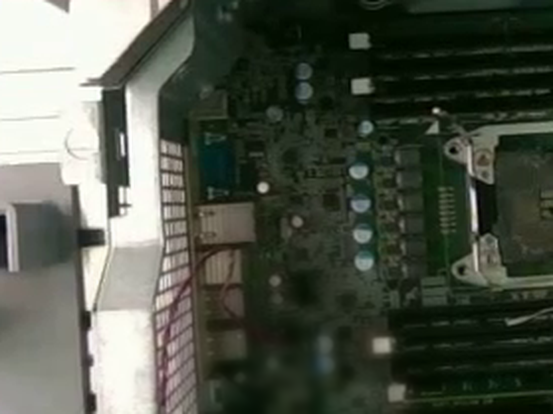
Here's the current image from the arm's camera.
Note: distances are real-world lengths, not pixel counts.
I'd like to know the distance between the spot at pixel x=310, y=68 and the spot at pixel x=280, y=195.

2.3 inches

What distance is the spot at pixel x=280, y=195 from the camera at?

14.3 inches

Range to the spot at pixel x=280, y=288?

14.2 inches

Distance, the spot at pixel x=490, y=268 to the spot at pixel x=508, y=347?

1.5 inches

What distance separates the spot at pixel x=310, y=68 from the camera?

14.0 inches

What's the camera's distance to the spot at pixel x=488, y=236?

13.9 inches

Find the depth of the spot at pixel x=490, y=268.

13.8 inches

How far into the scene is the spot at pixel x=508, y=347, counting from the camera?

13.9 inches

